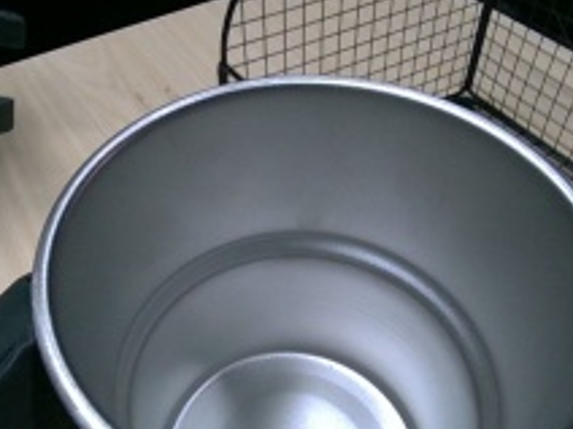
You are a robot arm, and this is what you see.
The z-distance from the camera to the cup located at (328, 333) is 12.7 cm.
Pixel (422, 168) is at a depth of 9.6 cm.
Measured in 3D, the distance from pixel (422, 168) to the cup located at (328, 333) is 4.7 cm.
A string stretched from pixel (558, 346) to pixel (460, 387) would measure 2.7 cm.
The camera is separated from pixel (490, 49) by 52.3 cm.
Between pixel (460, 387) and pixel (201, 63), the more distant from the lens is pixel (201, 63).
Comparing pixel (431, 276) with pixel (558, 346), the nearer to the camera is pixel (558, 346).
